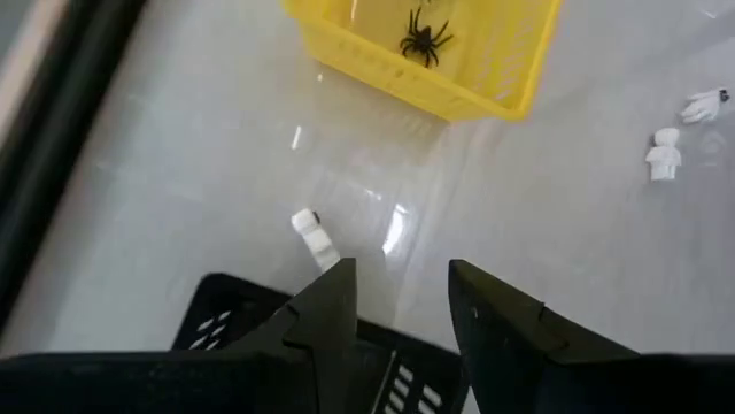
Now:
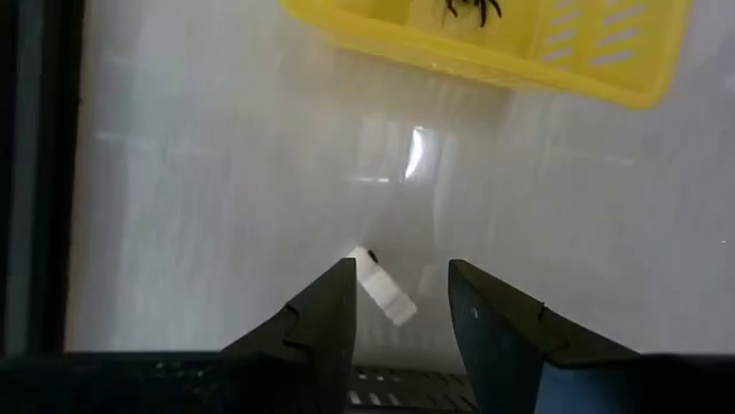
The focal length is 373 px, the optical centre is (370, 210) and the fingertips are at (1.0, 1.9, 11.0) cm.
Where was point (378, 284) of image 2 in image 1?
[315, 238]
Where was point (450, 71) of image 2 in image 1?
[398, 96]
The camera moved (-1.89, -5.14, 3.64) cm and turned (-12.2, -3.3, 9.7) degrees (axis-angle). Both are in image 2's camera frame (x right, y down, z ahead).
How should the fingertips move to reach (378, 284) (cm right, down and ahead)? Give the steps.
Match in image 1: (315, 238)
Lens distortion: small
Corrected for the turn = (315, 238) rotated by (12.2, 3.3, -9.7) degrees = (335, 166)
Disparity in y = 166 − 284 = -118 px
Pixels from centre = 166 − 210 = -44 px
Depth = (focal length × move down − pixels from centre × move ahead) / disparity = (373 × (-5.14) − (-44) × 3.64) / (-118) = (-1917.22 − (-160.16)) / (-118) = -1757.06 / (-118) = 14.9 cm
Right of the camera = (x − centre x) × depth / focal length = (378 − 370) × 14.9 / 373 = 0.3 cm
Down from the camera = (y − centre y) × depth / focal length = (284 − 210) × 14.9 / 373 = 3.0 cm
From the fingertips = (right, down, depth) − fingertips = (0.3, 3.0, 14.9) − (1.0, 1.9, 11.0) = (-0.7, 1.1, 3.9) cm
Between the fingers? no
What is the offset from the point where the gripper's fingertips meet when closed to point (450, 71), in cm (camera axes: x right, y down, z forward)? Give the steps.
Match in image 1: (398, 96)
Lens distortion: small
Corrected for the turn = (398, 96) rotated by (12.2, 3.3, -9.7) degrees = (395, -4)
Disparity in y = -4 − 71 = -75 px
Pixels from centre = -4 − 210 = -214 px
Depth = (focal length × move down − pixels from centre × move ahead) / disparity = (373 × (-5.14) − (-214) × 3.64) / (-75) = (-1917.22 − (-778.96)) / (-75) = -1138.26 / (-75) = 15.2 cm
Right of the camera = (x − centre x) × depth / focal length = (450 − 370) × 15.2 / 373 = 3.3 cm
Down from the camera = (y − centre y) × depth / focal length = (71 − 210) × 15.2 / 373 = -5.7 cm
From the fingertips = (right, down, depth) − fingertips = (3.3, -5.7, 15.2) − (1.0, 1.9, 11.0) = (2.3, -7.6, 4.2) cm
Between the fingers? no
